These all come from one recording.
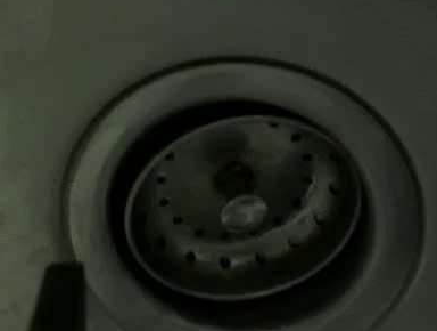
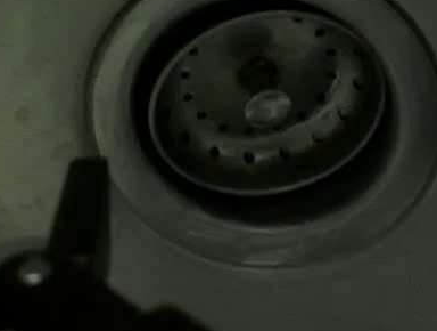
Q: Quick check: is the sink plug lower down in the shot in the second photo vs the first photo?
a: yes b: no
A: b
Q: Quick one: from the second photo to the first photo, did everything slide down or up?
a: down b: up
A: a
